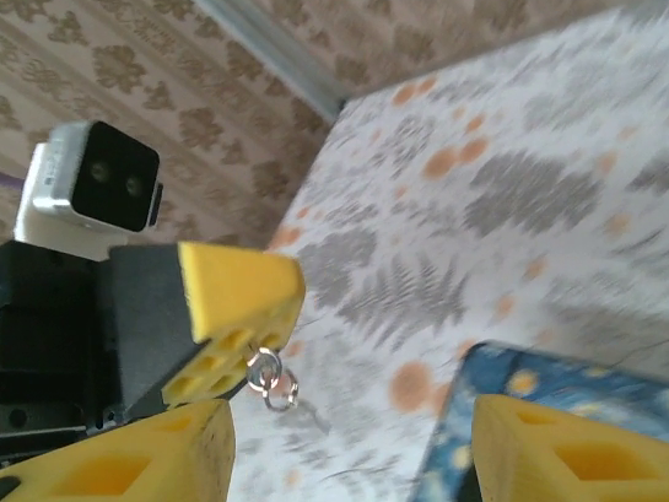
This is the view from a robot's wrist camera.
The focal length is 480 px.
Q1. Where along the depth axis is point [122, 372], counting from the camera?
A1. 157 millimeters

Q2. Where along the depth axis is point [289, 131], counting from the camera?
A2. 811 millimeters

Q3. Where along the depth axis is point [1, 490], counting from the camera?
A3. 64 millimeters

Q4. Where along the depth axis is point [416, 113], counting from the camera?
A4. 589 millimeters

